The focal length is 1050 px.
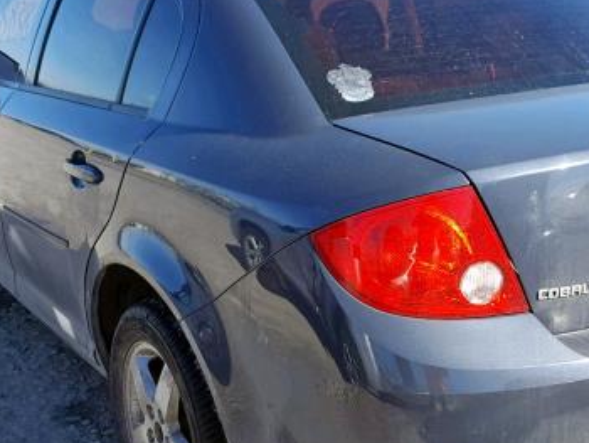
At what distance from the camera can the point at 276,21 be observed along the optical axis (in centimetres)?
265

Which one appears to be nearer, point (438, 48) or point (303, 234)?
point (303, 234)

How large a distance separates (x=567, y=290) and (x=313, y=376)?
551 mm

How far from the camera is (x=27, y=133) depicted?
349 cm

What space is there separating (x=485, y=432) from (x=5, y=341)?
2.88 meters

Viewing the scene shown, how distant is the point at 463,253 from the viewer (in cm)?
208

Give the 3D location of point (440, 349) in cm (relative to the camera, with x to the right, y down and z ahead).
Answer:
(28, 25, 203)

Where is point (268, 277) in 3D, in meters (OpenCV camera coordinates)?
(-0.05, 0.12, 2.23)

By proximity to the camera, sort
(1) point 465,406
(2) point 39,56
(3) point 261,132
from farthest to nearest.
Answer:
(2) point 39,56 > (3) point 261,132 > (1) point 465,406

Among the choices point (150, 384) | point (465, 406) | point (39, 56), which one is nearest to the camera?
point (465, 406)

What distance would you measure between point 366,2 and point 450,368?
119cm

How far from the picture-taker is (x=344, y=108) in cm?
245

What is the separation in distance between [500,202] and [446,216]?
0.37 ft

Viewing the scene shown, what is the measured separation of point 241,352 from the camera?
2343 mm

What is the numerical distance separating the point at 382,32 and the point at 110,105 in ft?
2.78

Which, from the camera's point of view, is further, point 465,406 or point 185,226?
point 185,226

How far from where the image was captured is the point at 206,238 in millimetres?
2444

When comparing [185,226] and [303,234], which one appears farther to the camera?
[185,226]

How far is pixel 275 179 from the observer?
2.29 m

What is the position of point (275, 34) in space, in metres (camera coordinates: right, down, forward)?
(-0.05, -0.46, 2.60)

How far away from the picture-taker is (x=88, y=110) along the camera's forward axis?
10.4 feet

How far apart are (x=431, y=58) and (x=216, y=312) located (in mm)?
848

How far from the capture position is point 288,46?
258 cm
